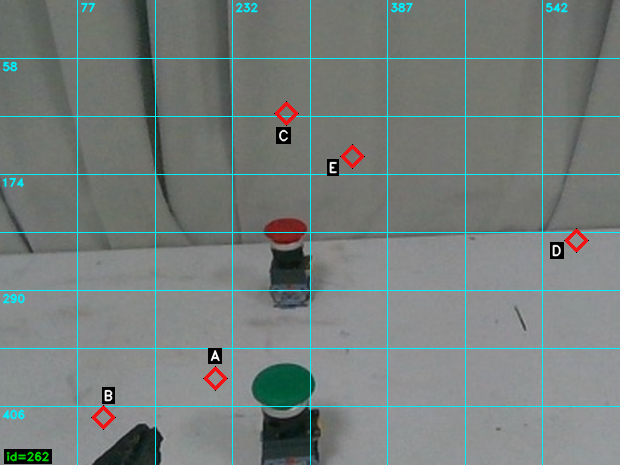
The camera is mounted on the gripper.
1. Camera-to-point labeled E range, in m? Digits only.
0.656
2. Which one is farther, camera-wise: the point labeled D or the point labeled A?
point labeled D
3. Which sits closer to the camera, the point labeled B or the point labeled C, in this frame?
point labeled B
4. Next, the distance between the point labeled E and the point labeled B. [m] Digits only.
0.334
